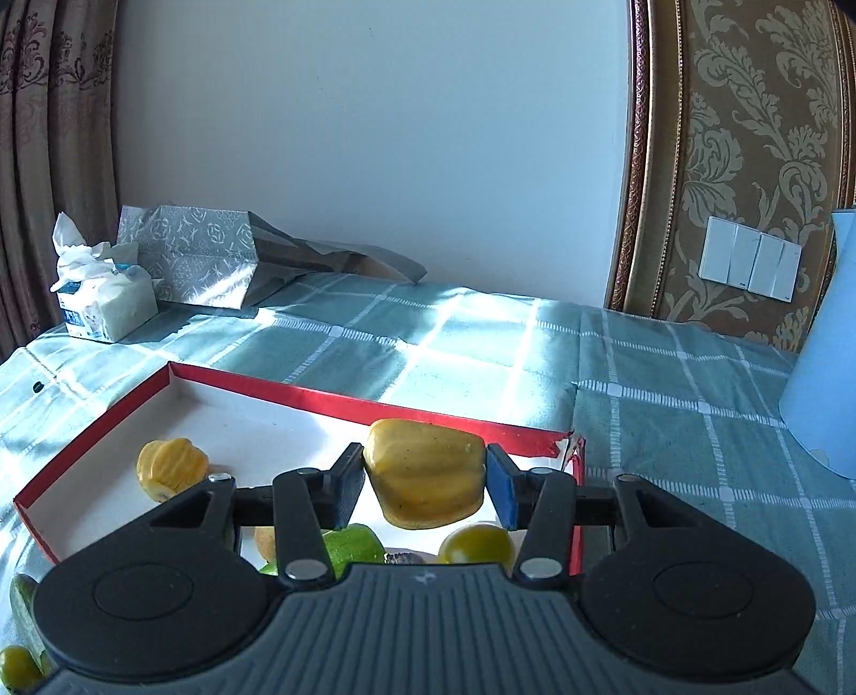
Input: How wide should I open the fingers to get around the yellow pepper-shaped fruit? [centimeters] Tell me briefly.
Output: About 3.7cm across.
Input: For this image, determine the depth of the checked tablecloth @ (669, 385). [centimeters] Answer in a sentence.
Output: I'd say 32.4cm.
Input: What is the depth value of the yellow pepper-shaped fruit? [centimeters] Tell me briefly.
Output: About 11.9cm.
